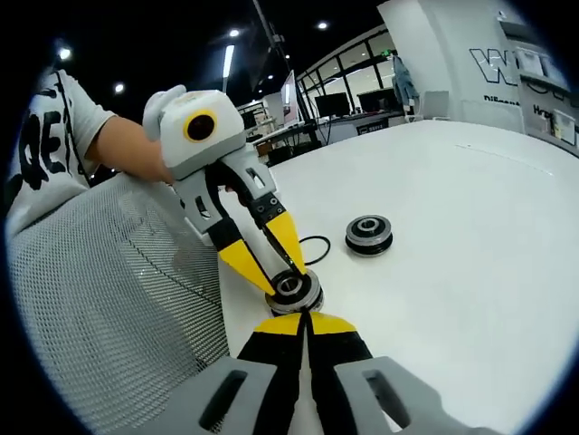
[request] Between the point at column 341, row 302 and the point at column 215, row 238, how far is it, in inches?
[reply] Approximately 4.0 in
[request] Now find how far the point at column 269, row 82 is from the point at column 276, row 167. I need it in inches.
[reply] Approximately 178.4 in
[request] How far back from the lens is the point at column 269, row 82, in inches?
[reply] Approximately 147.0 in
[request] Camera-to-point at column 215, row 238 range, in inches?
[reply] Approximately 5.2 in
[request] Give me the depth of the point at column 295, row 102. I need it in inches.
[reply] Approximately 28.2 in
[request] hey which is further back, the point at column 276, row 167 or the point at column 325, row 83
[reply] The point at column 325, row 83
